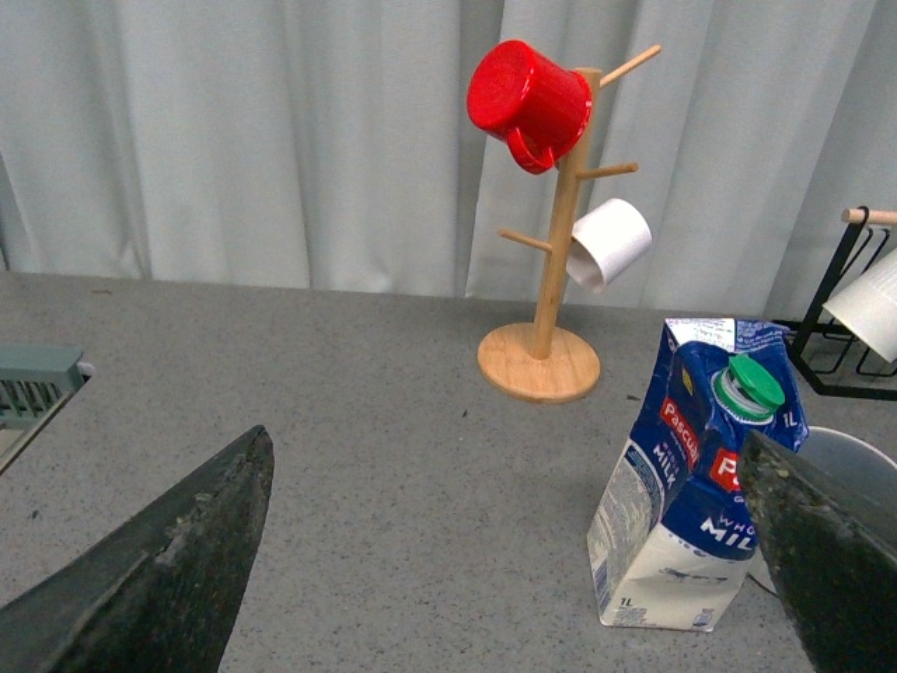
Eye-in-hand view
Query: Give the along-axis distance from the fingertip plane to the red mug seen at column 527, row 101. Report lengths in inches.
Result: 13.3
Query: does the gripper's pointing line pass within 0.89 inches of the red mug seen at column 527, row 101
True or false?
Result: False.
